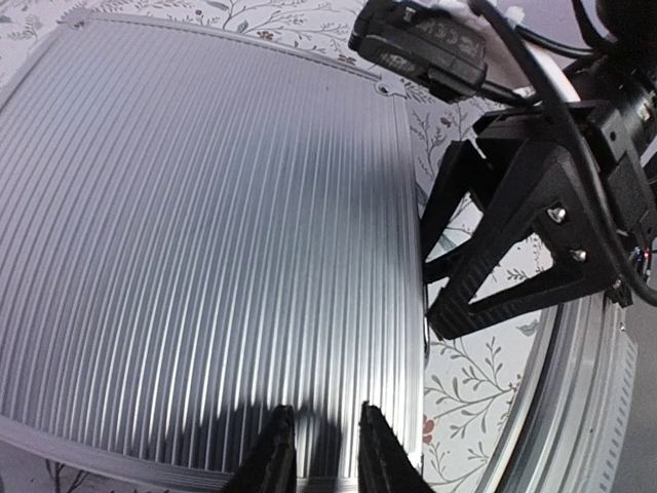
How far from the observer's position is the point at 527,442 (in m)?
0.186

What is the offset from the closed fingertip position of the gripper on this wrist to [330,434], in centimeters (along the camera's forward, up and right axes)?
(0.4, -0.8, 0.1)

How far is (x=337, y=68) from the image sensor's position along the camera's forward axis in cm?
17.4

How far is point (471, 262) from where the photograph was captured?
0.117 meters

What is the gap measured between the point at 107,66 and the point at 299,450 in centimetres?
17.4

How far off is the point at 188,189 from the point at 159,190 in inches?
0.41

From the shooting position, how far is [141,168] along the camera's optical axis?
0.369ft

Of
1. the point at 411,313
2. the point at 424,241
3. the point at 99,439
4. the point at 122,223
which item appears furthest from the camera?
the point at 424,241

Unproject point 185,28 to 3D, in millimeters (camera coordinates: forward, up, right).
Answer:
(151, 113, -74)

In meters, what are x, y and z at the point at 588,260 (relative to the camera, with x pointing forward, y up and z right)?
(0.104, -0.007, 0.098)

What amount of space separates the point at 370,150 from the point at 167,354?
117 mm

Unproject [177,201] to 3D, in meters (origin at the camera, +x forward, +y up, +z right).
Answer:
(0.112, 0.014, -0.051)

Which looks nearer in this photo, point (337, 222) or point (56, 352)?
point (56, 352)

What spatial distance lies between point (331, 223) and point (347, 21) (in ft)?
0.969

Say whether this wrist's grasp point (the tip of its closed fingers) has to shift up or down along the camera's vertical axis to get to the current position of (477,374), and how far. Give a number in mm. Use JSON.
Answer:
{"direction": "down", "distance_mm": 31}

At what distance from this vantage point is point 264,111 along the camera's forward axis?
0.142 metres

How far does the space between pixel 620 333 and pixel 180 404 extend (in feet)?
1.287

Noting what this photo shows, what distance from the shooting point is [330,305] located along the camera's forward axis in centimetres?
11.6

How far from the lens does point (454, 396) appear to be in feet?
0.603

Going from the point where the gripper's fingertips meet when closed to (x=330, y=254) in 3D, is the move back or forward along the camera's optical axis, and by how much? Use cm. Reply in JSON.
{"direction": "forward", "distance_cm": 3.0}

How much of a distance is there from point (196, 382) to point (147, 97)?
11.4 cm

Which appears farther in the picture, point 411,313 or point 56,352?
point 411,313

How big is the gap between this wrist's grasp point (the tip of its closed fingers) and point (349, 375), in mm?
18

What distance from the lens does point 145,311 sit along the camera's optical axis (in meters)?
0.095

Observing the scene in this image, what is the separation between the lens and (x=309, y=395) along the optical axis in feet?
0.331

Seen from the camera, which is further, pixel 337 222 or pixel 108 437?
pixel 337 222

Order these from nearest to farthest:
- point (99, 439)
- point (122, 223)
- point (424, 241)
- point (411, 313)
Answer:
point (99, 439) < point (122, 223) < point (411, 313) < point (424, 241)
